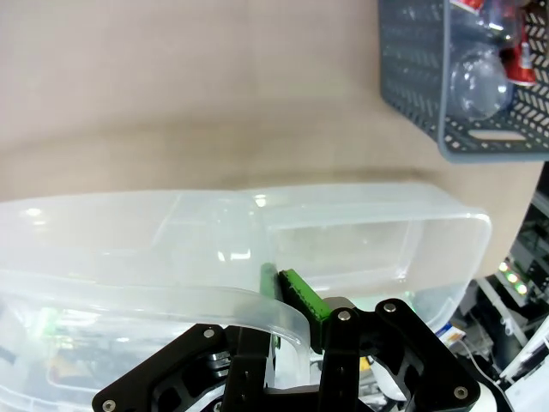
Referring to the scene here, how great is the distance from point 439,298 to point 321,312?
0.32 m

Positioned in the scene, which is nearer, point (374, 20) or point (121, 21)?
point (121, 21)

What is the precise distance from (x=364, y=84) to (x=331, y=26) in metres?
0.07

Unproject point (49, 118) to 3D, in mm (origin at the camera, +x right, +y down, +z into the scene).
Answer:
(-238, -98, 257)

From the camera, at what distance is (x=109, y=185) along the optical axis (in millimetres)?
308

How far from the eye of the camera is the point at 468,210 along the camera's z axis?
271 millimetres

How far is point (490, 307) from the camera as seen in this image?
146.9 cm

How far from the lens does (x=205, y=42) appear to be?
0.812 feet

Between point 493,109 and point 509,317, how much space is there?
1.52 m

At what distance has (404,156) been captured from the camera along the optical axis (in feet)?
1.10

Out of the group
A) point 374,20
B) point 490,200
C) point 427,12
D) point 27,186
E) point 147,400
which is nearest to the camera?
point 147,400

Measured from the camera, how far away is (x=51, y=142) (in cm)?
27.1

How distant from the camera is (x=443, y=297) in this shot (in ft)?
1.15

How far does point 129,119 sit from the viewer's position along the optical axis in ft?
0.90

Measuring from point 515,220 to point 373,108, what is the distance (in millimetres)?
350

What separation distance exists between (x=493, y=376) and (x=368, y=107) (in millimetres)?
1892

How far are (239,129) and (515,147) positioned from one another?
10.53 inches

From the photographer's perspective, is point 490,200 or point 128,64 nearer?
point 128,64

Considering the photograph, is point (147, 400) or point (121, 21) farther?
point (121, 21)

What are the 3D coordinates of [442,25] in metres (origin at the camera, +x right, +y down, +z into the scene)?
(0.109, -0.121, 0.156)

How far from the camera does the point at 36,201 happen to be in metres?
0.29

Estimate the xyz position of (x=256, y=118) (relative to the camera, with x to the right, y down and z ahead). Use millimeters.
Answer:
(-17, -90, 293)

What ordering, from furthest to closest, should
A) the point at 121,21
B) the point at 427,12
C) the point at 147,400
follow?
the point at 121,21
the point at 427,12
the point at 147,400
